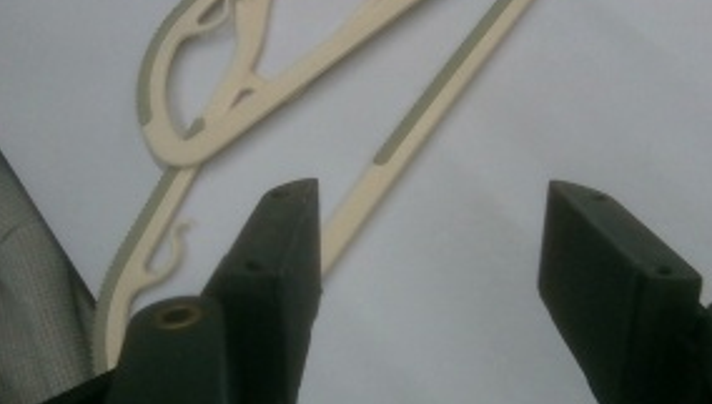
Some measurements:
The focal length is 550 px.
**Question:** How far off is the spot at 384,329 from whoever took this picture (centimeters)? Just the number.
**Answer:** 20.4

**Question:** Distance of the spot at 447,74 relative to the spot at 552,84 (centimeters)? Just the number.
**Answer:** 4.6

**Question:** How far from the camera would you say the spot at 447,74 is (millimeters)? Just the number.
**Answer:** 233

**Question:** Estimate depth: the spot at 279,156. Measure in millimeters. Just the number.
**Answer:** 229

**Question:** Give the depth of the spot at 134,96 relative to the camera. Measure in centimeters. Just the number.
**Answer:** 24.5

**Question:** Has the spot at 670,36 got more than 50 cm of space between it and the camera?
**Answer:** No.

